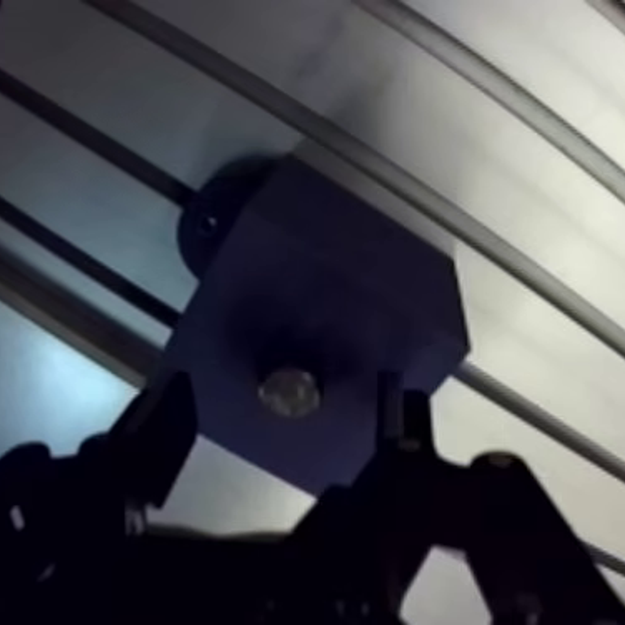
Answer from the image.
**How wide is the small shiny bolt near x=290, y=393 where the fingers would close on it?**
Looks like 1.8 centimeters.

